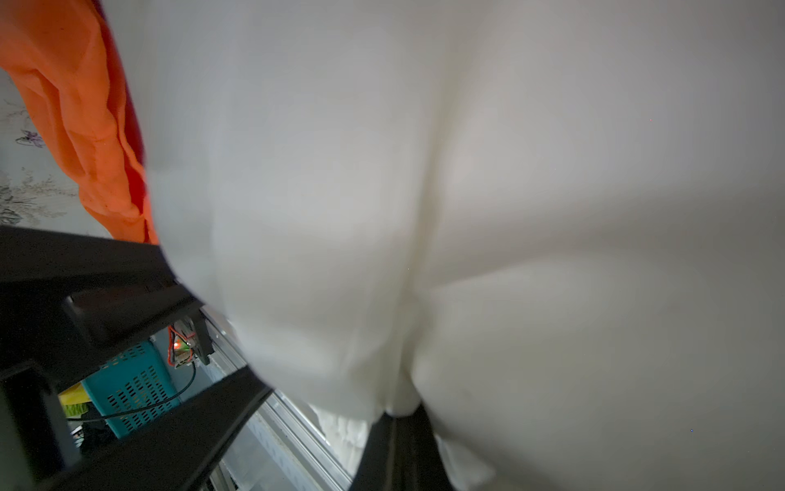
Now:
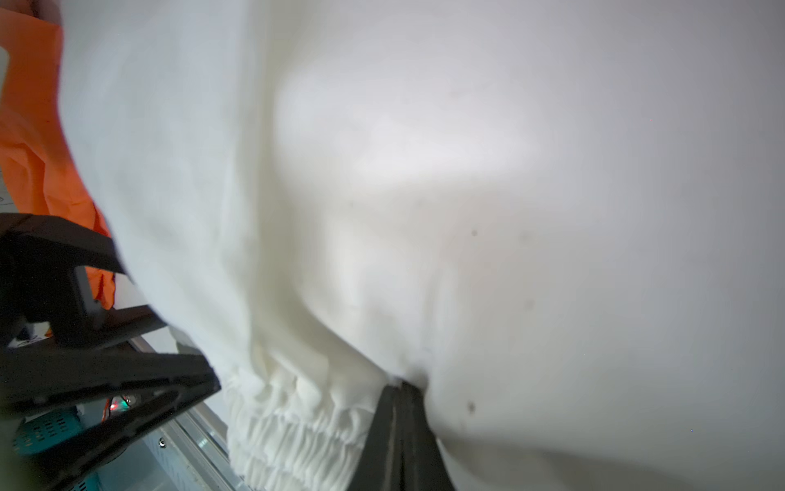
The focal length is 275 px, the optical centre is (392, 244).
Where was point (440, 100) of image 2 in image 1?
out of view
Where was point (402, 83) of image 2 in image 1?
out of view
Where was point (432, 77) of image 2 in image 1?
out of view
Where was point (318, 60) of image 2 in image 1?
out of view
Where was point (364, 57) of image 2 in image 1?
out of view
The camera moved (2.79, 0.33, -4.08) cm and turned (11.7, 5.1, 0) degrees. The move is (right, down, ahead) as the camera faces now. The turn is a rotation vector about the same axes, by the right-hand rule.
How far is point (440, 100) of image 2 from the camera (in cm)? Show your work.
Same point in image 1: out of view, so can't triangulate
Depth by eye ≈ 5.5 cm
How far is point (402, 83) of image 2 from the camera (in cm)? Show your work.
Same point in image 1: out of view, so can't triangulate
Depth by eye ≈ 5.6 cm
